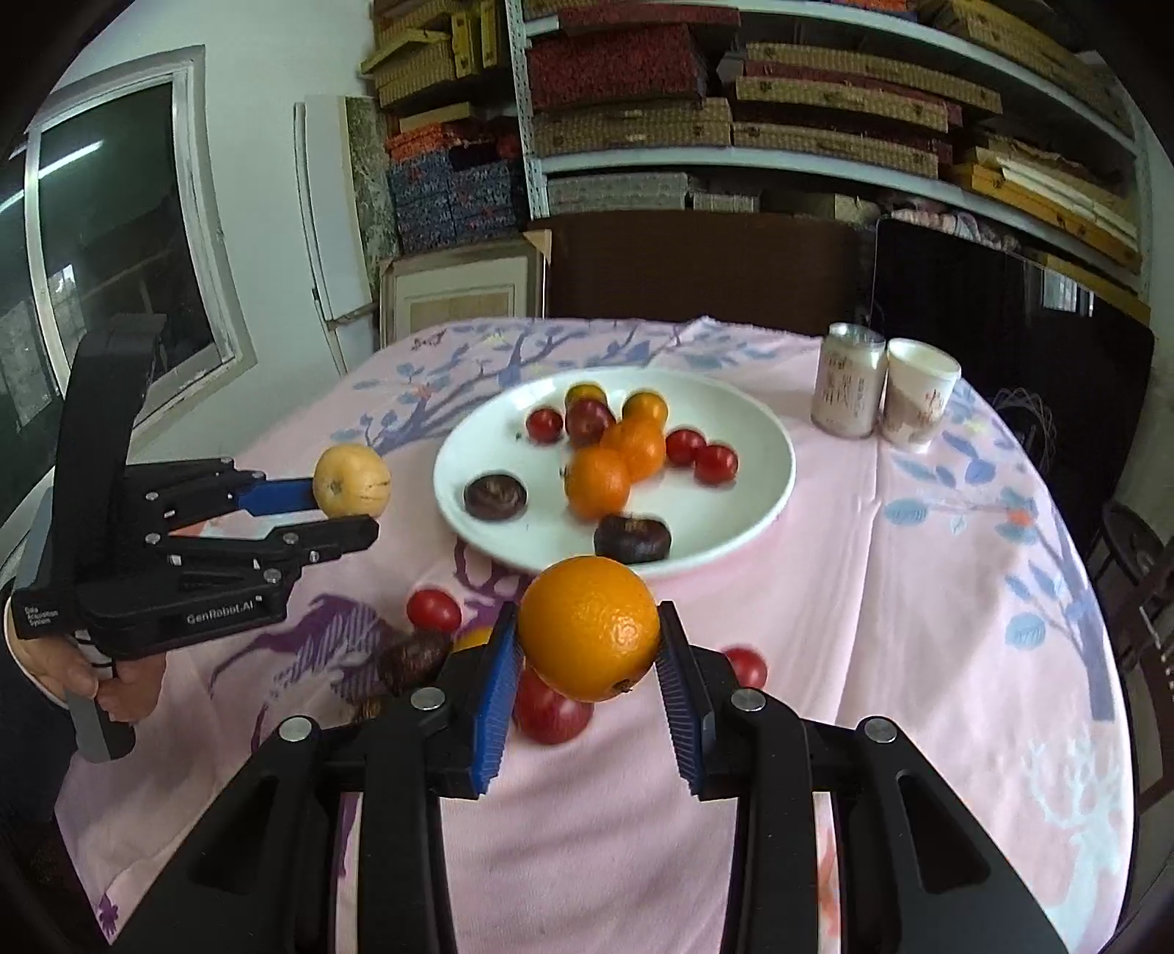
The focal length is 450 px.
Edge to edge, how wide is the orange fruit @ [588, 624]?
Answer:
Looks like 0.036 metres.
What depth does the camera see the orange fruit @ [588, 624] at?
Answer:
Roughly 0.101 metres from the viewpoint.
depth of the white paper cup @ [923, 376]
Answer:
Estimated at 0.282 metres.
